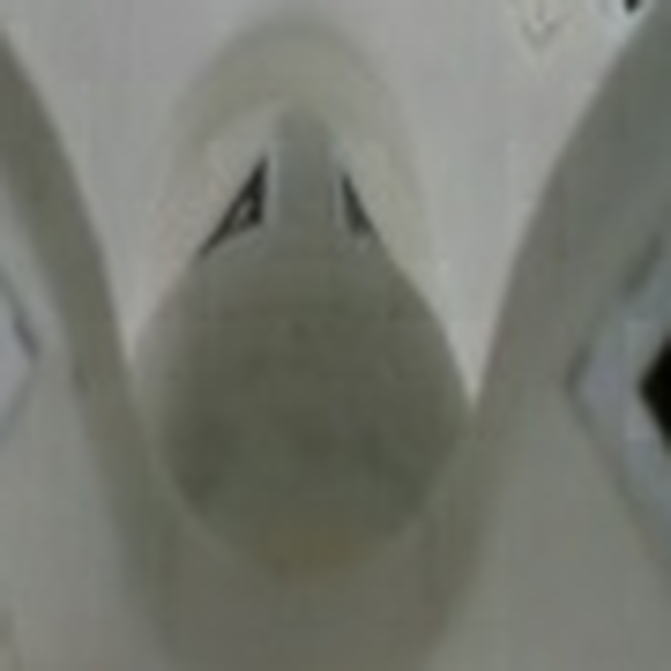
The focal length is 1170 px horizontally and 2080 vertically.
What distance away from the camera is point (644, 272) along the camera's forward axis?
60 millimetres

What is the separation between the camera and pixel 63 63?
177 mm

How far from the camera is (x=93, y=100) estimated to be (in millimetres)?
179

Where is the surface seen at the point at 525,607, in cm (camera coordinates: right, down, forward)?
(1.0, 0.8, 6.4)

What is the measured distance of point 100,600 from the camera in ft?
0.207

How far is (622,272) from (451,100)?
0.400ft

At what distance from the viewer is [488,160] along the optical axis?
7.18 inches

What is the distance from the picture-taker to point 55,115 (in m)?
0.179

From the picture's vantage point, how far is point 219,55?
17.8cm

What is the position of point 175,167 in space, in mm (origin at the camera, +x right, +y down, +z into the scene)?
(-23, -14, 171)

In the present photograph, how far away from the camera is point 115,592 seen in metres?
0.063

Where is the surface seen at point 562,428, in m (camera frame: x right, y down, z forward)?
(0.012, 0.003, 0.062)

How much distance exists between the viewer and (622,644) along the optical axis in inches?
2.54
